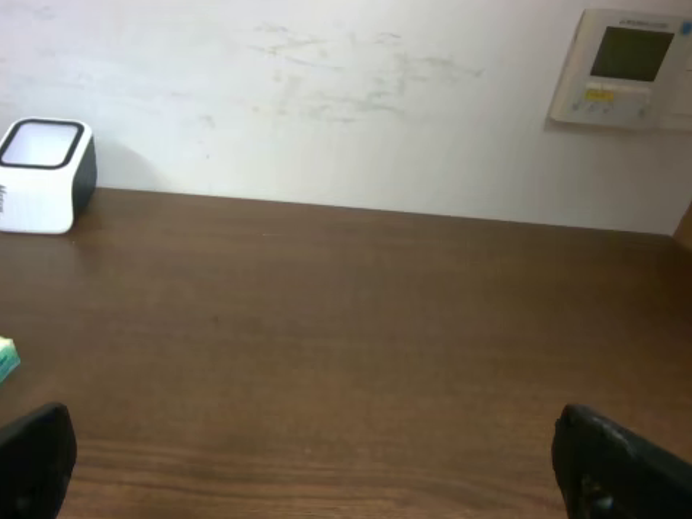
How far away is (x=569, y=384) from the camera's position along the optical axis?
0.39 meters

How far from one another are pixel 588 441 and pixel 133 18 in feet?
1.95

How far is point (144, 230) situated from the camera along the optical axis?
1.664 feet

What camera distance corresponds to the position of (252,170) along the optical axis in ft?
2.02

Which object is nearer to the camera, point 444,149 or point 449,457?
point 449,457

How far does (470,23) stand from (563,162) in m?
0.23

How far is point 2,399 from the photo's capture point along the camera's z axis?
0.28 m

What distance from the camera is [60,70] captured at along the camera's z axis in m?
0.53

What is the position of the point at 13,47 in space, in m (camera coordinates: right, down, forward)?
(-0.382, -0.245, 0.506)

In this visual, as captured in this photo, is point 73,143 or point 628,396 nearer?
point 628,396

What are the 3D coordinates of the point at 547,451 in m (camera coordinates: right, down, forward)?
(0.133, 0.127, 0.323)

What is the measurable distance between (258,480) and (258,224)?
1.132 ft

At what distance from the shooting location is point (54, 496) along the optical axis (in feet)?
0.28

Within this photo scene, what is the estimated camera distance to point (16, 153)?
466 millimetres

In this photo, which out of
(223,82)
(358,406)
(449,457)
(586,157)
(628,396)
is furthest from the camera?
(586,157)

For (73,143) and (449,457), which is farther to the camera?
(73,143)

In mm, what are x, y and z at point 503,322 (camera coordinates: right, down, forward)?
(147, 59, 456)

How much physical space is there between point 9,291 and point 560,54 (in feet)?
2.15

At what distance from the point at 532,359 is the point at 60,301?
402 mm

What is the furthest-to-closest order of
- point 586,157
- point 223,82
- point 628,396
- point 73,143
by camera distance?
1. point 586,157
2. point 223,82
3. point 73,143
4. point 628,396

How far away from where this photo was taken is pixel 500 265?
56.4cm

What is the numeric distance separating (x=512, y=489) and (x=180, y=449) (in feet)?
0.66

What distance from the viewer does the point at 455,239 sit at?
0.61 m
